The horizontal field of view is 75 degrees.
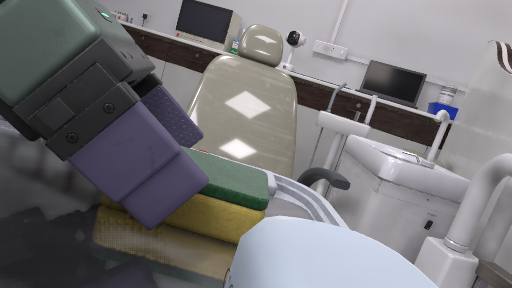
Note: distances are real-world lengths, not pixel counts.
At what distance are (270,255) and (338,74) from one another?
2616 millimetres

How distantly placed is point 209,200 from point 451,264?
0.87m

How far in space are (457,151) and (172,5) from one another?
244.0 cm

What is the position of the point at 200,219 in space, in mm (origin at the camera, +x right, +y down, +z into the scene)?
(-32, 43, 191)

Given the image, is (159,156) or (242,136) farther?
(242,136)

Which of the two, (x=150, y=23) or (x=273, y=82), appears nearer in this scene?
(x=273, y=82)

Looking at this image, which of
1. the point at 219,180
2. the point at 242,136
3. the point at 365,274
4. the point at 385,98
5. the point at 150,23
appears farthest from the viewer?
the point at 150,23

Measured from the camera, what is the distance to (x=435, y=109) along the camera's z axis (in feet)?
6.84

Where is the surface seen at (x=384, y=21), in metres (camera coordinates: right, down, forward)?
(0.936, -0.893, 2.428)

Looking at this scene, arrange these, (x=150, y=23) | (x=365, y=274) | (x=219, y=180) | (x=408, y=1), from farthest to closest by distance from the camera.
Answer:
(x=150, y=23) > (x=408, y=1) > (x=219, y=180) > (x=365, y=274)

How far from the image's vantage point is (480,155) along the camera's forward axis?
1391 mm

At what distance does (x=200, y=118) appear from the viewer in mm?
1316

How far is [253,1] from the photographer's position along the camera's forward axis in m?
2.68

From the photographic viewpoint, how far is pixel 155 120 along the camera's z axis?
0.15m

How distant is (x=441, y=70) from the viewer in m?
2.36

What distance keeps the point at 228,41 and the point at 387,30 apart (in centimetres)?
118.1

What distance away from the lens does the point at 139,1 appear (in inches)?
116.35

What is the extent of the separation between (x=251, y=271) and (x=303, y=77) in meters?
2.11

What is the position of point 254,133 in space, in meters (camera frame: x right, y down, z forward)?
(-0.006, -0.043, 1.361)

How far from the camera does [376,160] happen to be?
3.276 feet

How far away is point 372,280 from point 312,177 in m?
1.14

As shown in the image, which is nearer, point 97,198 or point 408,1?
point 97,198

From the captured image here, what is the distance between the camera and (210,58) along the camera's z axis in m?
2.31
